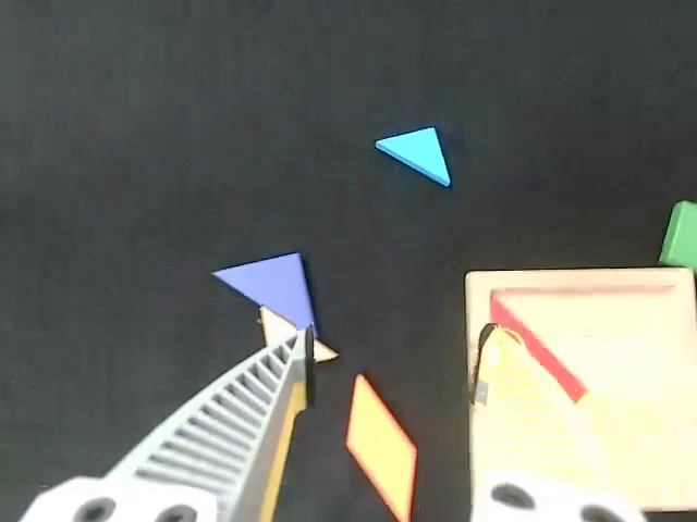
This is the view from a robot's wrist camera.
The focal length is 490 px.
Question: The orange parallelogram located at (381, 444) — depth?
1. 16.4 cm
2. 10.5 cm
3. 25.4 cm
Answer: 3. 25.4 cm

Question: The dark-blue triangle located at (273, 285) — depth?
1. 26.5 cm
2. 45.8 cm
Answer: 1. 26.5 cm

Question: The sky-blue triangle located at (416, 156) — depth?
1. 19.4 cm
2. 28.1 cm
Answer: 2. 28.1 cm

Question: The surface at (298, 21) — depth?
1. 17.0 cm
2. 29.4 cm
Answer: 2. 29.4 cm

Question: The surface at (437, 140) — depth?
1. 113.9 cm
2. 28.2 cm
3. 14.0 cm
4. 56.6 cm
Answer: 2. 28.2 cm

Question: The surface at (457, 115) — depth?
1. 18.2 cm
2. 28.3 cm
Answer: 2. 28.3 cm

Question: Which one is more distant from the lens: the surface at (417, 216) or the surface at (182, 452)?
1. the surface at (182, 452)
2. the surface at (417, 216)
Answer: 2. the surface at (417, 216)

